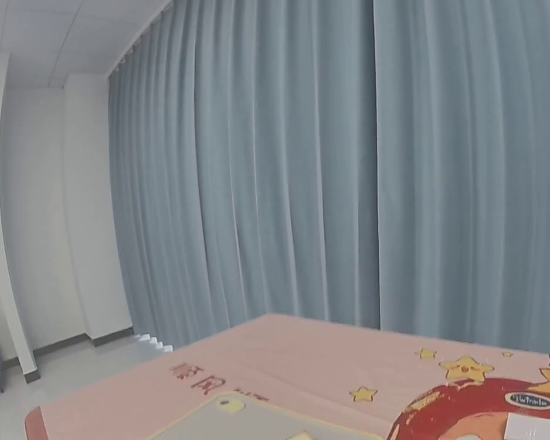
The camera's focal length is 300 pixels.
distance from camera to the spot at pixel (x=279, y=305) in m? Reply in plain English. Answer: About 1.532 meters from the camera.
Check which of the spot at pixel (x=256, y=172) and the spot at pixel (x=351, y=282) is farther from the camera. Reply in plain English. Answer: The spot at pixel (x=256, y=172) is farther.
What is the distance between the camera and the spot at pixel (x=222, y=156) in m? Reply in plain English. Answer: Maybe 1.782 meters.
Estimate the camera's range to the spot at pixel (x=433, y=146). Report lengths in m. Reply in plain English. Answer: The camera is 0.930 meters from the spot at pixel (x=433, y=146).
How far is the spot at pixel (x=351, y=282) from the spot at pixel (x=222, y=156) in m? Reply in plain English. Answer: It comes to 1.039 meters.
distance camera the spot at pixel (x=403, y=233)
Report lengths in m. Reply in plain English. Answer: Roughly 1.005 meters from the viewpoint.
